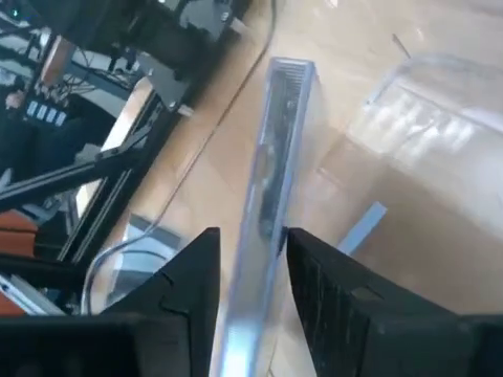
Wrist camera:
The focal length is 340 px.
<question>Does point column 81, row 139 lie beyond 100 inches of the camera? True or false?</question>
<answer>False</answer>
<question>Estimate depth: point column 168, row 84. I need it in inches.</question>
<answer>Approximately 15.7 inches</answer>
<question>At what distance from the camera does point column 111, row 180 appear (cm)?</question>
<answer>Approximately 45.7 centimetres</answer>
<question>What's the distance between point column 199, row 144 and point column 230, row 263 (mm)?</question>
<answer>Approximately 145 millimetres</answer>
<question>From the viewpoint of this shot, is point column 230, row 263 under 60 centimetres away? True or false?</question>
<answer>True</answer>
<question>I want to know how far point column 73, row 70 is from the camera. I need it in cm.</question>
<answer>Approximately 155.0 centimetres</answer>
